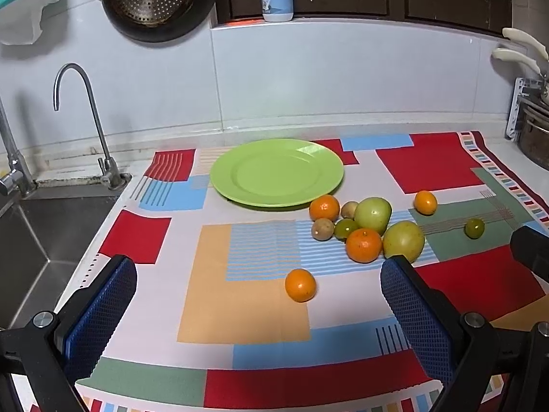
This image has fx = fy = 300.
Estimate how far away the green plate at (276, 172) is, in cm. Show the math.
Actual size ≈ 21.7 cm
Edges: (210, 173), (343, 173)
Size in pixels = 343 − 210 = 133 px
Distance = focal length × actual size / size in pixels = 300 × 21.7 / 133 = 48.9 cm
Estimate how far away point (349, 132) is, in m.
0.579
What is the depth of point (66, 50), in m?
0.494
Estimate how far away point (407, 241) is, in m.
0.287
